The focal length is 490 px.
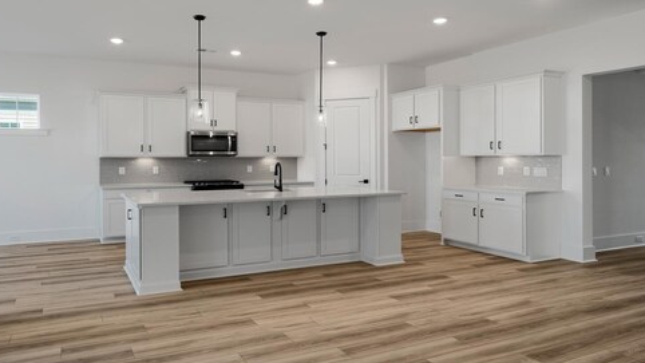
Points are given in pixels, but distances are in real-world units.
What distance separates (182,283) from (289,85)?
4888 millimetres

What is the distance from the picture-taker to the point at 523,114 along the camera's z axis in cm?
625

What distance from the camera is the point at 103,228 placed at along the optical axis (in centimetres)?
673

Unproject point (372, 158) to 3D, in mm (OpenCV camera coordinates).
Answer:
(795, -371, 7961)

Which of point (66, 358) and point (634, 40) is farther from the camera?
point (634, 40)

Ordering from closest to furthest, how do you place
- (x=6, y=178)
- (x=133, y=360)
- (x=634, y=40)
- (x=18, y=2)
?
(x=133, y=360) < (x=18, y=2) < (x=634, y=40) < (x=6, y=178)

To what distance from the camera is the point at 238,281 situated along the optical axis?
483 centimetres

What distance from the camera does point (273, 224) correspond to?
5237 mm

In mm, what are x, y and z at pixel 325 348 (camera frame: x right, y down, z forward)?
(15, 1086, 3226)

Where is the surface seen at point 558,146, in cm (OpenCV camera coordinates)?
(285, -43, 618)

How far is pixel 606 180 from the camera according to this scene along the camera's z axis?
688cm

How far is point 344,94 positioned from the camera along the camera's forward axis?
26.6 feet

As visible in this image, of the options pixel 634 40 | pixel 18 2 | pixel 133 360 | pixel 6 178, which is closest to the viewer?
pixel 133 360

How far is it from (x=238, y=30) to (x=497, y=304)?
4.01 metres

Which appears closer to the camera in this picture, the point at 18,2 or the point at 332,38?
the point at 18,2

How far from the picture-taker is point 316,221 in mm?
5501

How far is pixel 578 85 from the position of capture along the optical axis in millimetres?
6007

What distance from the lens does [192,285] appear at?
4647 mm

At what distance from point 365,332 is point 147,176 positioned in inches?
203

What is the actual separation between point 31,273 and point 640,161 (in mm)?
7977

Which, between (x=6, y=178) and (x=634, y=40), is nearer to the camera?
(x=634, y=40)

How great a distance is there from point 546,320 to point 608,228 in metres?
3.71

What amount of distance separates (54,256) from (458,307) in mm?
4792
